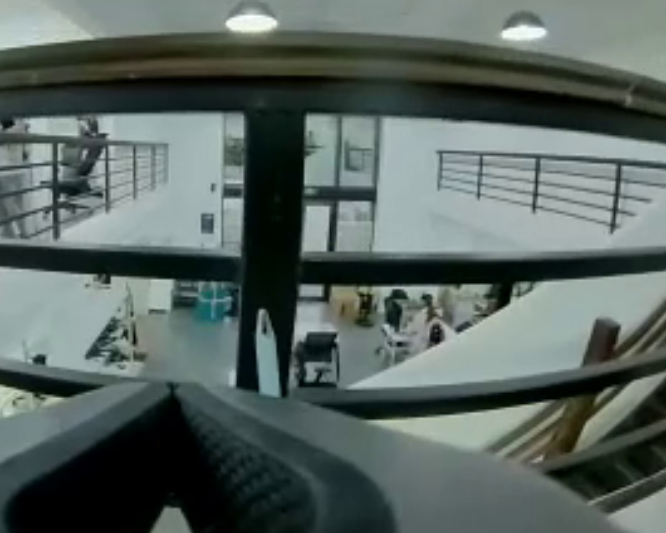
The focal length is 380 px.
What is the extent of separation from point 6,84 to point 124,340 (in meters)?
5.159

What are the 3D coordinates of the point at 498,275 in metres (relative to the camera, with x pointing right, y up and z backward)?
(0.198, -0.014, -0.482)

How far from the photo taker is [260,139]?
350 mm

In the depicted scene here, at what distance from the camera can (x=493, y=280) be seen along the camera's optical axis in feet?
1.579

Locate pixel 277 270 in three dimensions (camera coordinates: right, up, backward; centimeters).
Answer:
(-5.5, -0.4, -39.4)

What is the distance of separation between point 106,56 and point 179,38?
0.246 feet

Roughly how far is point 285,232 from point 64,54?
0.291 meters

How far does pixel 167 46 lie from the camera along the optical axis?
11.46 inches

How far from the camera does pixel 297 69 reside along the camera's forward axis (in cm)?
32.7

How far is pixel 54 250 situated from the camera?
1.113 ft

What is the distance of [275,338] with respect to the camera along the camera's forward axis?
41.7 cm

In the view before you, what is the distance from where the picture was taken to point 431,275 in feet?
1.485

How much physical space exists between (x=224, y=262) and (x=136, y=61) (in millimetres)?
225

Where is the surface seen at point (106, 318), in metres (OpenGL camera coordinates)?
(-2.576, -0.704, -3.939)

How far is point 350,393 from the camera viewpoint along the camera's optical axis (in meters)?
0.506

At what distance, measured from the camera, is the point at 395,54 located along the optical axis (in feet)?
1.142

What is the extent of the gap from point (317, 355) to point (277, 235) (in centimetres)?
523.4
